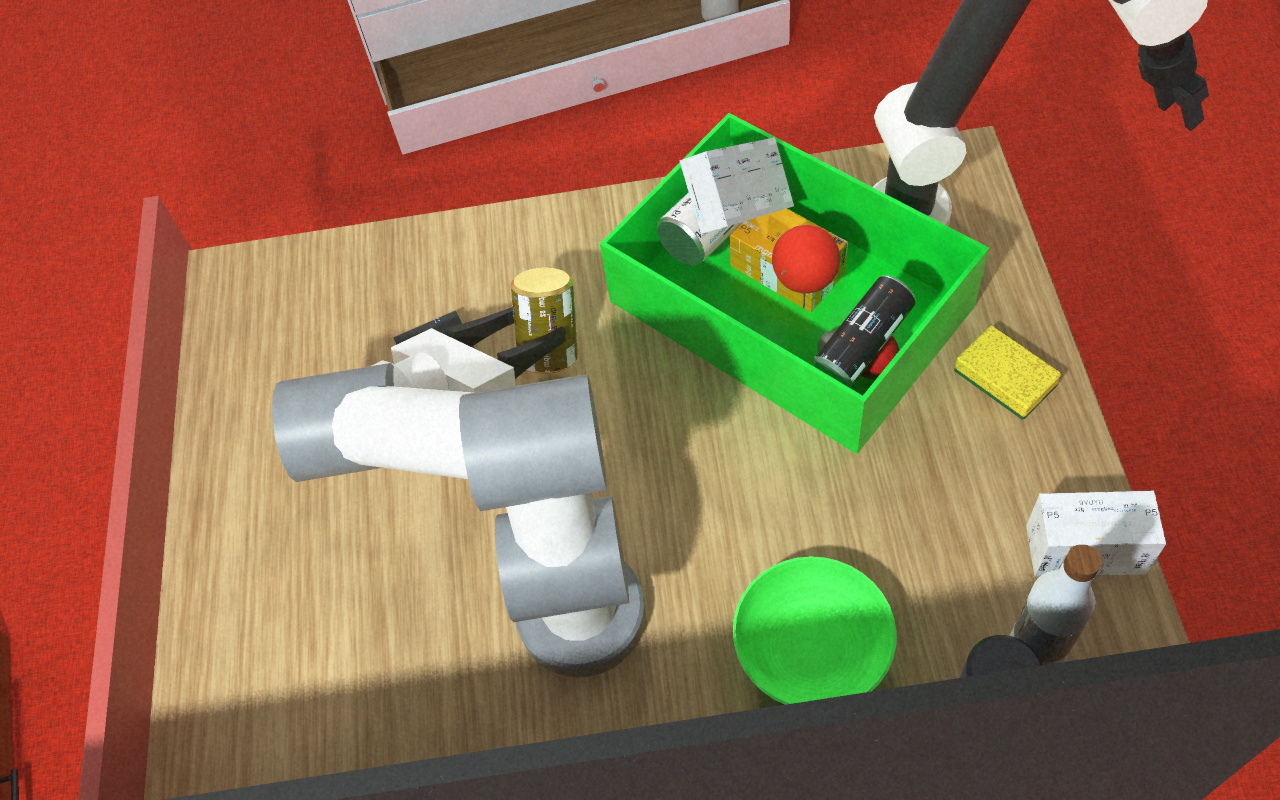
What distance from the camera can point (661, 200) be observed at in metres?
1.56

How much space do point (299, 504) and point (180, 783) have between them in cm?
33.8

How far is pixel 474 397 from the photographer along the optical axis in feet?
3.70

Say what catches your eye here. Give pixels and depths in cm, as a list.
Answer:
- bottle (1059, 606): 117.9 cm
- box (1098, 526): 130.4 cm

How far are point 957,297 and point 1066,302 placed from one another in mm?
953

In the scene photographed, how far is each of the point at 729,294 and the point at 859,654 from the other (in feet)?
1.64

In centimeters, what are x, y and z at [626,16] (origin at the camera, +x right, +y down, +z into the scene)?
(-3.0, -86.1, 279.5)

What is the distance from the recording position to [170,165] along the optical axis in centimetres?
268.6

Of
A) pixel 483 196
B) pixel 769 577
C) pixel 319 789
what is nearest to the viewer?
pixel 319 789

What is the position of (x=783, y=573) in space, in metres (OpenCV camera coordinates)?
(0.156, 0.189, 1.352)

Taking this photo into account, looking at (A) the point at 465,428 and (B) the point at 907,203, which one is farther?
(B) the point at 907,203

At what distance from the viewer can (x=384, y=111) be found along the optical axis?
8.911ft

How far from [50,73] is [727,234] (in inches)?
80.91

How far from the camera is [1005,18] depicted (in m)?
1.32

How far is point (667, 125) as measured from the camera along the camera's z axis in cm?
262.4

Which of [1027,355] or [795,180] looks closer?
[1027,355]

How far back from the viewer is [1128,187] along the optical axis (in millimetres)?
2436

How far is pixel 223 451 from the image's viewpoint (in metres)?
1.54
